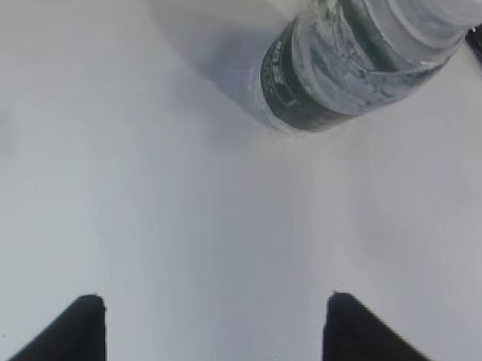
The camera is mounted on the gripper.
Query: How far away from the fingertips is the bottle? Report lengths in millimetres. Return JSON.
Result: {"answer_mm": 123}
